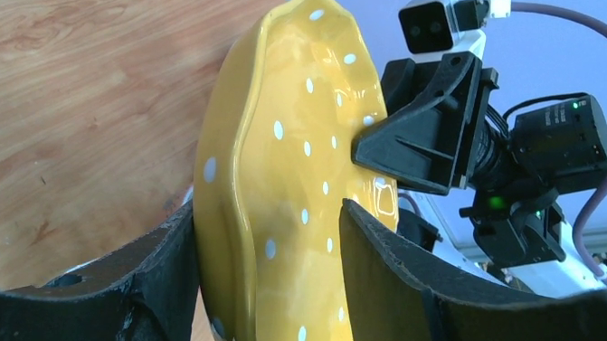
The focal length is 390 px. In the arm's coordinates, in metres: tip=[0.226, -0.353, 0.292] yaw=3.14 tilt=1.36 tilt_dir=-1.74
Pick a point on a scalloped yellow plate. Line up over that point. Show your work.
Scalloped yellow plate: at (295, 101)
Where the gripper would land: (269, 207)
Offset right in the picture: about 0.014 m
Offset up in the picture: about 0.053 m
Picture right, in the arm's axes = (cos(yaw), sin(yaw)) = (cos(3.14), sin(3.14)) = (-1.000, 0.002)
Picture up, in the arm's axes = (-sin(yaw), cos(yaw)) = (-0.002, -1.000)
Move = offset right * picture right + offset up * picture up = 0.014 * (-1.000, 0.002) + 0.053 * (-0.002, -1.000) = (-0.014, -0.053) m
New position = tip + move = (0.226, -0.353) + (-0.014, -0.053) = (0.212, -0.406) m
Length of the move = sqrt((-0.014)^2 + (-0.053)^2) = 0.055 m
Lined up already (within 0.02 m)? 0.055 >= 0.02, so no
